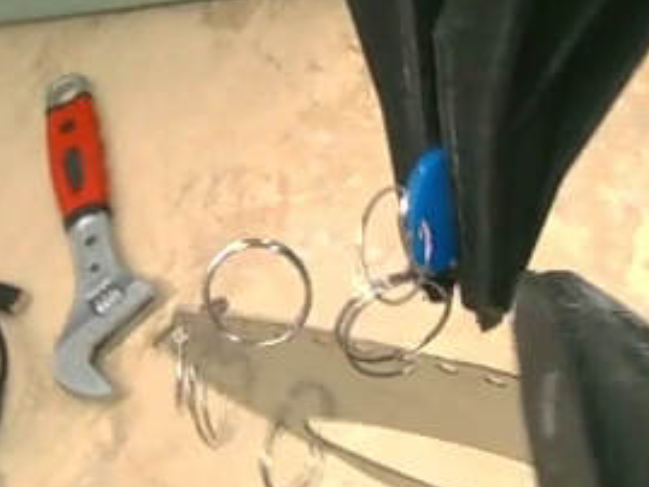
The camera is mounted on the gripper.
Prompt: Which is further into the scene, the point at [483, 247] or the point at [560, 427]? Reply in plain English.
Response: The point at [483, 247], by depth.

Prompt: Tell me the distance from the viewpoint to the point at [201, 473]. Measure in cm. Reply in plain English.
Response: 50.9 centimeters, roughly.

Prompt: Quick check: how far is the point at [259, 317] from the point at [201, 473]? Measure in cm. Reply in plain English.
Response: It comes to 8.6 centimeters.

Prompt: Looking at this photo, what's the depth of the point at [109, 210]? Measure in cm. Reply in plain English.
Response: 61.6 centimeters from the camera.

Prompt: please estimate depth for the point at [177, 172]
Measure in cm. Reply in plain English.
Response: Approximately 62.9 centimeters.

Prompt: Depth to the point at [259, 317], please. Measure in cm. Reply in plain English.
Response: 55.0 centimeters or so.

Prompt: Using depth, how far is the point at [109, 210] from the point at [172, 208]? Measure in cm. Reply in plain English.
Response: Close to 3.8 centimeters.

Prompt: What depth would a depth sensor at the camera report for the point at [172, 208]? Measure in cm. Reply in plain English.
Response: 61.2 centimeters or so.

